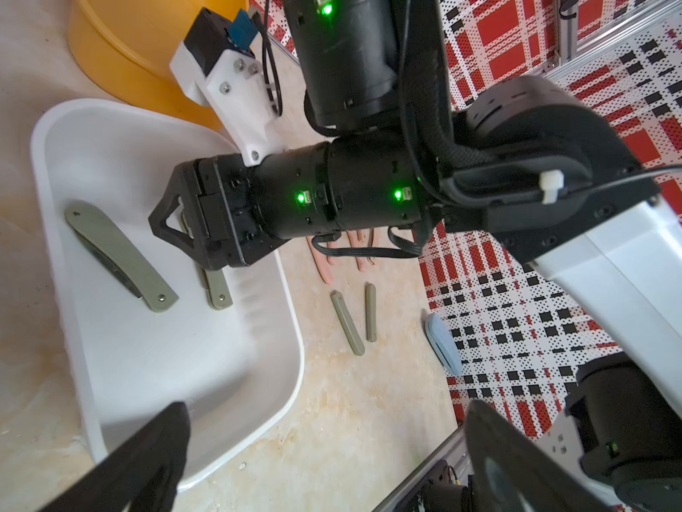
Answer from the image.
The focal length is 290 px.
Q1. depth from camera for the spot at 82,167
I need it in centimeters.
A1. 21.6 cm

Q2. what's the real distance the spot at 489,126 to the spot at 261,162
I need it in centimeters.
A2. 13.4 cm

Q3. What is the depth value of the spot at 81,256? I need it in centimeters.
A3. 20.3 cm

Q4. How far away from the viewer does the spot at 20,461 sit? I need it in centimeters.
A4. 15.6 cm

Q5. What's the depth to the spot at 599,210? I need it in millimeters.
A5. 130 mm

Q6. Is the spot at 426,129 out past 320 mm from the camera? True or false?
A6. false

